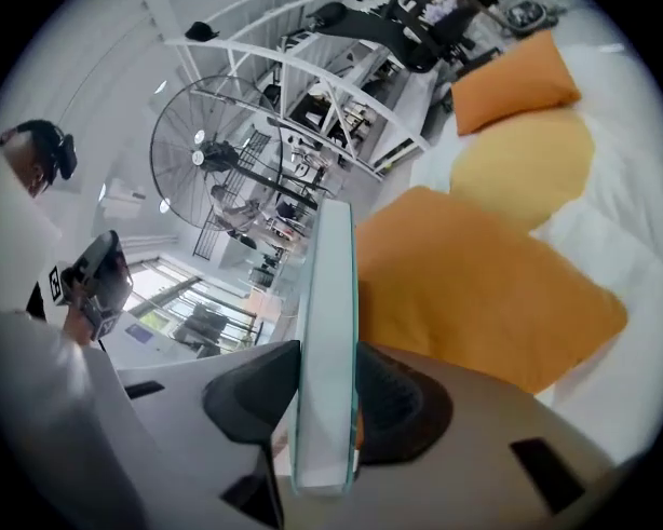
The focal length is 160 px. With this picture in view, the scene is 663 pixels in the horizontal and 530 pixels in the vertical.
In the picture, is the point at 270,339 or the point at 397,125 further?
the point at 270,339

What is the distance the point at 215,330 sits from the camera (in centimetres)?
255.6

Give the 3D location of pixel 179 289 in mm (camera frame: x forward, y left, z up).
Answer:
(3869, 4625, -784)

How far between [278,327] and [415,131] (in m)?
1.830

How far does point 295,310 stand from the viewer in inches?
54.67

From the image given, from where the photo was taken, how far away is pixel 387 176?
53.56 inches

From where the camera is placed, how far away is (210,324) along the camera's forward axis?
2.525 metres

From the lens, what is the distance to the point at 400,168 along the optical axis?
1.181 m

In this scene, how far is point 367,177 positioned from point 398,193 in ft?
1.529

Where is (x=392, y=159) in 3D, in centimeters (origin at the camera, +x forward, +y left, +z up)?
(108.9, -47.7, 82.0)

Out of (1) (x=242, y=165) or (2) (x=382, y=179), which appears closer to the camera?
(1) (x=242, y=165)

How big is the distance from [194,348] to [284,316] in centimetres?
242.7

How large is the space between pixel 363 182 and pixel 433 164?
1038mm

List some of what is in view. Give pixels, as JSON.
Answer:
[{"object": "book", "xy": [333, 277]}, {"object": "orange cushion", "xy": [476, 289]}, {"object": "yellow cushion", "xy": [522, 164]}]

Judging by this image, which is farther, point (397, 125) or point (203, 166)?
point (397, 125)

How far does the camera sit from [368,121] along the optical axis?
158.7 cm

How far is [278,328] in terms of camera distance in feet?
4.565

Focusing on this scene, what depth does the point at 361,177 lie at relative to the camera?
138.9 centimetres
